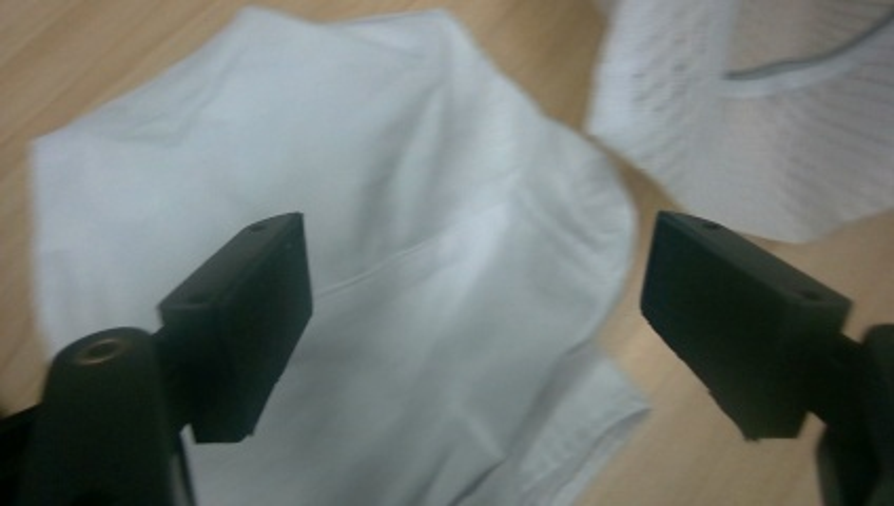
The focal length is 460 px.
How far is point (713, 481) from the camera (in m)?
0.169
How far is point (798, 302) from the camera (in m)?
0.067
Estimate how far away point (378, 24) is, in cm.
21.8
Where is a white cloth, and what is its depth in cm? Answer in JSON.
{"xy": [452, 401], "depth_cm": 17.6}
